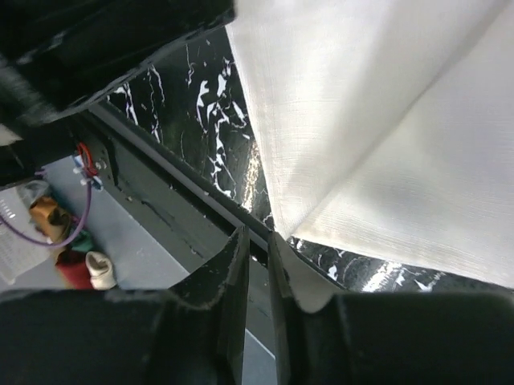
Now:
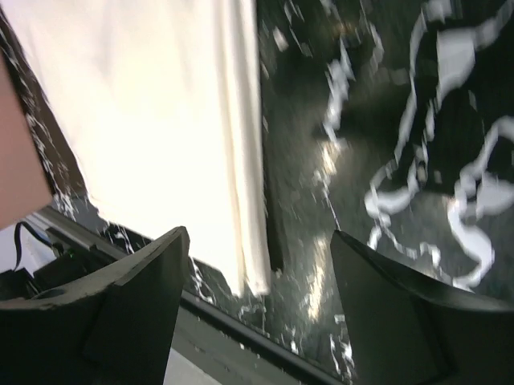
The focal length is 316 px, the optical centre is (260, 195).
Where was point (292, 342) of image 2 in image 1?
[333, 265]
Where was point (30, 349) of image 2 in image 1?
on the gripper
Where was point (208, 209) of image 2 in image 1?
[275, 35]
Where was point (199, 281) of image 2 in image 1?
[219, 164]
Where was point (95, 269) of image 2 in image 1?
[83, 136]
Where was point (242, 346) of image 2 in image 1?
[254, 258]
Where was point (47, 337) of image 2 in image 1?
on the gripper
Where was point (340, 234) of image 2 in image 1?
on the gripper
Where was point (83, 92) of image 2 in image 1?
out of view
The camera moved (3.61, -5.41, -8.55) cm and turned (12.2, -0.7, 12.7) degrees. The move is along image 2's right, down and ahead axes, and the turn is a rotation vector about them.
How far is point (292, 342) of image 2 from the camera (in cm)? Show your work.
In image 1: (333, 265)
Lens distortion: small
With the camera's turn undone = (333, 265) rotated by (-12.2, 0.7, -12.7) degrees = (365, 320)
Parallax in x = 365 - 292 = 73 px
Pixels from centre = 365 - 260 = 105 px
Depth = (focal length * move right - pixels from centre * move ahead) / parallax = (316 * 3.61 - 105 * (-8.55)) / 73 = (1140.76 - (-897.75)) / 73 = 2038.51 / 73 = 27.9 cm
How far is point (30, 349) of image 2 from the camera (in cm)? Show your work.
In image 1: it moves with the camera, so can't triangulate
Depth by eye ~ 5.4 cm
